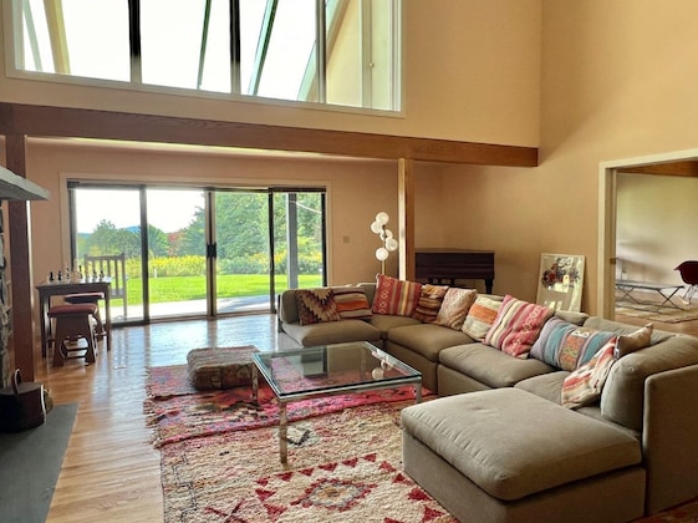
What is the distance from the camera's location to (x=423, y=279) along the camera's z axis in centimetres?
697

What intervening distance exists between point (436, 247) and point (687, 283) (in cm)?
409

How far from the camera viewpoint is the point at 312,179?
7.29m

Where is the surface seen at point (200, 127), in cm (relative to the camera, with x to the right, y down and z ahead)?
(-150, -136, 465)

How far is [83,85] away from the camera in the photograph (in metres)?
4.19

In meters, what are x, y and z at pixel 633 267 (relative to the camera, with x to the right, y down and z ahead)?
(5.84, 0.11, 9.57)

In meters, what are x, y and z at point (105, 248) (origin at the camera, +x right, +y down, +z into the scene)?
(-3.27, -0.18, 6.18)

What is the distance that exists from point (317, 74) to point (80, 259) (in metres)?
3.91

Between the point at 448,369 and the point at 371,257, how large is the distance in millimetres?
4466

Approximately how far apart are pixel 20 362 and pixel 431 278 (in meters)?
5.05

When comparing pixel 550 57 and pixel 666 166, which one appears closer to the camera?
pixel 550 57

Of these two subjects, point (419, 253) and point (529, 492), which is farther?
point (419, 253)

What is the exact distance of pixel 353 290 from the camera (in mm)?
4729

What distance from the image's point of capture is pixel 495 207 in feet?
23.4

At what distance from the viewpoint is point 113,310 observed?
6346mm

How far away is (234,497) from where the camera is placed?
7.59 ft

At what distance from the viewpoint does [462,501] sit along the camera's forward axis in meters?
2.04

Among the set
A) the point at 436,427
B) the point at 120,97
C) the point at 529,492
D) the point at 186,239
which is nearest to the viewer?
the point at 529,492

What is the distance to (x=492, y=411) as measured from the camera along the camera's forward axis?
2244 mm

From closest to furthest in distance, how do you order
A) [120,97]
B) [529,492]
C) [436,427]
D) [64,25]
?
[529,492] < [436,427] < [120,97] < [64,25]

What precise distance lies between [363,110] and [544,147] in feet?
8.66

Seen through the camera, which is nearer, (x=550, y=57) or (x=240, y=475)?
(x=240, y=475)

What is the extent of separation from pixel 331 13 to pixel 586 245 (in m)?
4.75
